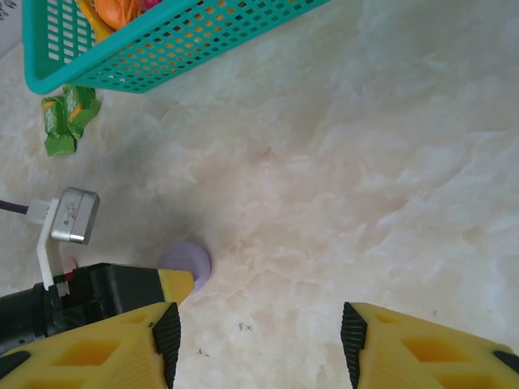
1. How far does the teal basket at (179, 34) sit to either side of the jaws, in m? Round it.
Left: 0.07 m
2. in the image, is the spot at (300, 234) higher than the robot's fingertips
Yes
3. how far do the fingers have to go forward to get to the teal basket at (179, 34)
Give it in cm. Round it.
22 cm
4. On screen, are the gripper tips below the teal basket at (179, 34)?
Yes
